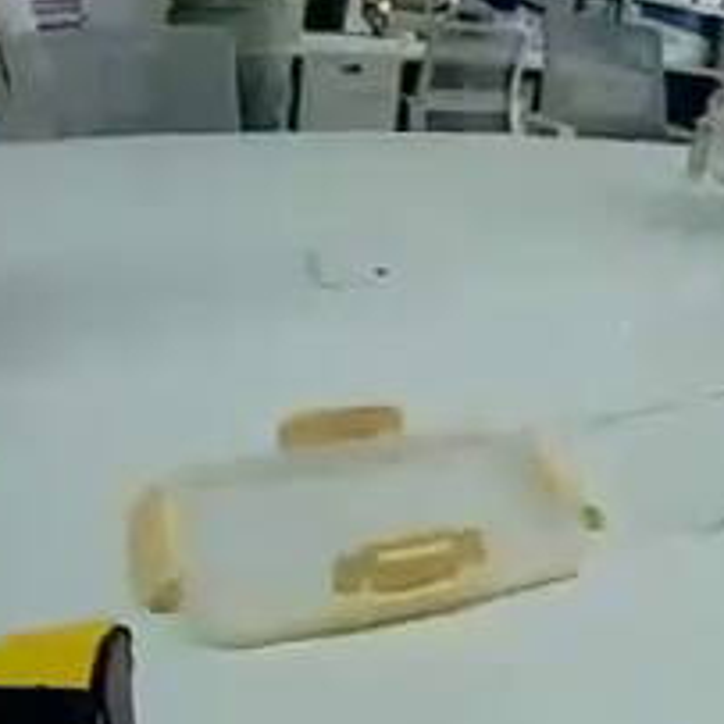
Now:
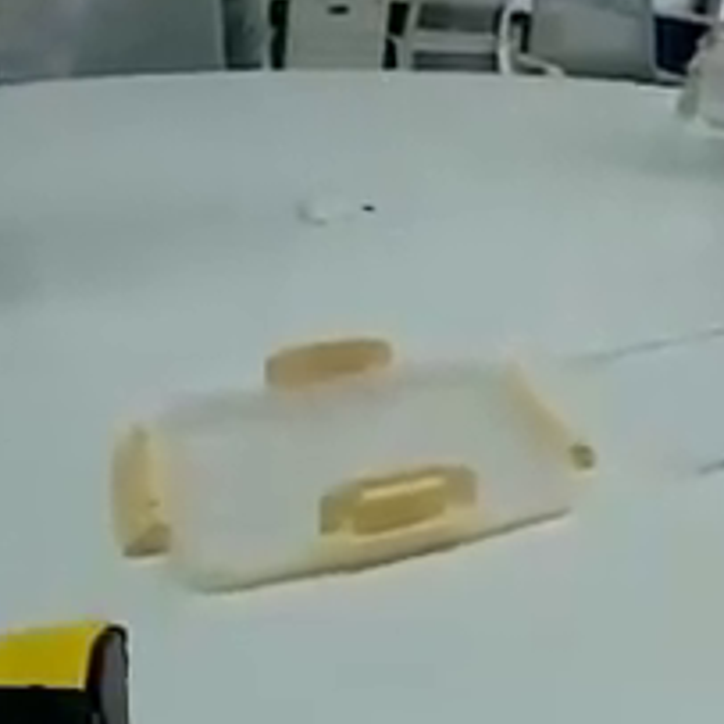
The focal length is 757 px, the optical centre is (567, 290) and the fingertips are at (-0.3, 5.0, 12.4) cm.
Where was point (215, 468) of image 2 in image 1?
[228, 528]
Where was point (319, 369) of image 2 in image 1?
[331, 433]
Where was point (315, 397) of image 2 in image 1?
[328, 460]
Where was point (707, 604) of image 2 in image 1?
[714, 660]
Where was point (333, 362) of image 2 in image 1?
[345, 427]
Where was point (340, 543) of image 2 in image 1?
[354, 603]
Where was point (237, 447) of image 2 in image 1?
[250, 508]
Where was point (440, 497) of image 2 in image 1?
[451, 559]
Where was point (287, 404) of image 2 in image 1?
[299, 467]
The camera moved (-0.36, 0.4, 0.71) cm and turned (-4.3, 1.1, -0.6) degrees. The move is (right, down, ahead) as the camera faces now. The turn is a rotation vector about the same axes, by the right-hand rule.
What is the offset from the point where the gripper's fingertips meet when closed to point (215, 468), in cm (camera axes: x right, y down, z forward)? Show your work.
In image 1: (228, 528)
Lens distortion: too large to triangulate
Depth by eye ≈ 28.5 cm
Right of the camera ≈ -14.7 cm
Down from the camera ≈ 7.4 cm
From the fingertips = (right, down, depth) - fingertips = (-14.7, 7.4, 28.5) - (-0.3, 5.0, 12.4) = (-14.4, 2.4, 16.1) cm
Between the fingers? no
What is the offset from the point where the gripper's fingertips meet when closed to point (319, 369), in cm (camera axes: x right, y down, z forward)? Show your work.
In image 1: (331, 433)
Lens distortion: small
Corrected for the turn = (331, 433) rotated by (4.3, -1.1, 0.6) degrees = (316, 373)
Parallax in y = 373 - 369 = 4 px, too small to triangulate
Depth by eye ≈ 33.0 cm
Right of the camera ≈ -11.3 cm
Down from the camera ≈ 3.6 cm
From the fingertips = (right, down, depth) - fingertips = (-11.3, 3.6, 33.0) - (-0.3, 5.0, 12.4) = (-11.0, -1.4, 20.6) cm
Between the fingers? no
